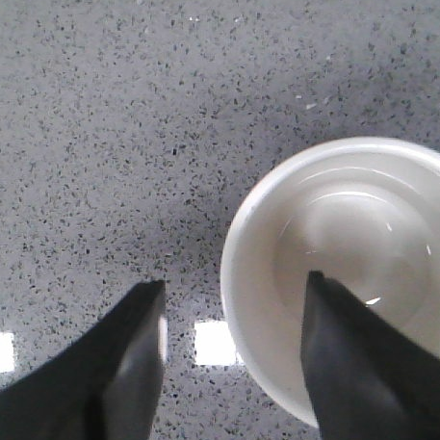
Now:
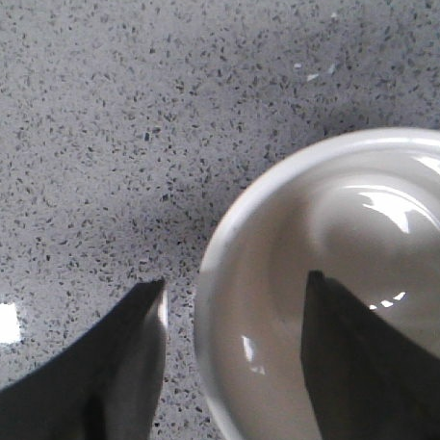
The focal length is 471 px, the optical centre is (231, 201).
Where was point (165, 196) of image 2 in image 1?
[188, 201]
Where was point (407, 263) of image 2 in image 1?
[386, 257]
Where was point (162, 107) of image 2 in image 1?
[187, 128]
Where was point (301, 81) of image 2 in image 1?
[302, 109]
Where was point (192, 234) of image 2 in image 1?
[209, 232]
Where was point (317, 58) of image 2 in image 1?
[314, 91]
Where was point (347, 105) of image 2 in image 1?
[338, 129]
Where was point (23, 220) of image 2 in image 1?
[68, 219]
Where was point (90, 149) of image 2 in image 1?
[127, 161]
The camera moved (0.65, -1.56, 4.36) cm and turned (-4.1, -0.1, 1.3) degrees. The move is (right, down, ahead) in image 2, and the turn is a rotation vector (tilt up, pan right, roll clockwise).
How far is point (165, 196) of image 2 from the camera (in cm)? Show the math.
Match in image 1: (188, 201)
Lens distortion: small
With the camera's turn undone = (188, 201) rotated by (4.1, 0.1, -1.3) degrees = (188, 168)
Shift in y = 168 - 196 = -28 px
Pixels from centre = 168 - 201 = -33 px
Depth = (focal length × move down - pixels from centre × move ahead) / shift = (471 × (-1.56) - (-33) × 4.36) / (-28) = (-734.76 - (-143.88)) / (-28) = -590.88 / (-28) = 21.1 cm
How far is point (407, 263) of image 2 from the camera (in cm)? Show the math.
Match in image 1: (386, 257)
Lens distortion: small
With the camera's turn undone = (386, 257) rotated by (4.1, 0.1, -1.3) degrees = (387, 220)
Shift in y = 220 - 263 = -43 px
Pixels from centre = 220 - 201 = 19 px
Depth = (focal length × move down - pixels from centre × move ahead) / shift = (471 × (-1.56) - 19 × 4.36) / (-43) = (-734.76 - 82.84) / (-43) = -817.6 / (-43) = 19.0 cm
